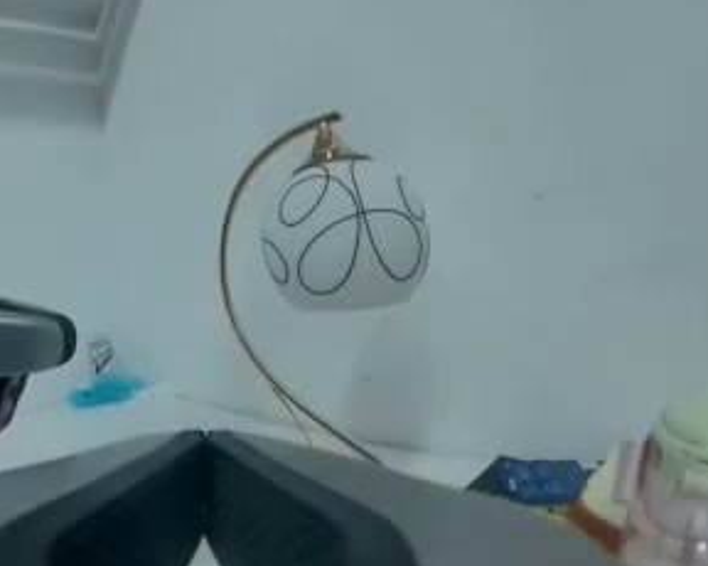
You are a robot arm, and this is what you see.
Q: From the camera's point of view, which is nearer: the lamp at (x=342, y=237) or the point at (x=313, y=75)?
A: the lamp at (x=342, y=237)
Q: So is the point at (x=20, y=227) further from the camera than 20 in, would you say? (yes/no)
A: yes
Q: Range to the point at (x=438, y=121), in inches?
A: 18.2 in
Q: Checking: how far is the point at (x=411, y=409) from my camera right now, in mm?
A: 525 mm
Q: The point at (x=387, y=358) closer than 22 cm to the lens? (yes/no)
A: no
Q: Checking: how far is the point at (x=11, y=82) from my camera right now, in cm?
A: 60.7 cm
